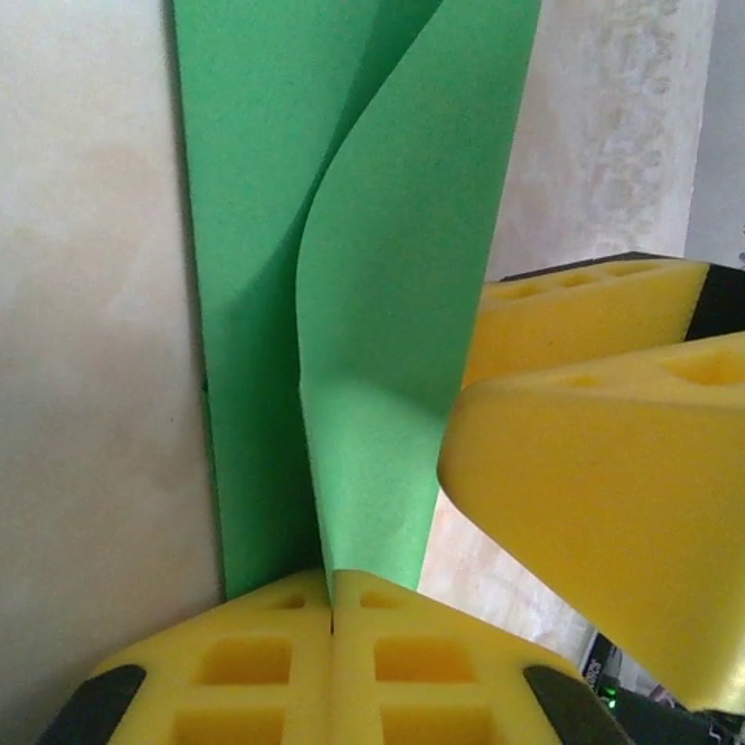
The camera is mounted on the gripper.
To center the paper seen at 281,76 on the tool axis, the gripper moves 0.3 inches left and 2.8 inches up.
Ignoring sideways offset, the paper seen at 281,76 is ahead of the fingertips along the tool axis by 0.5 inches.
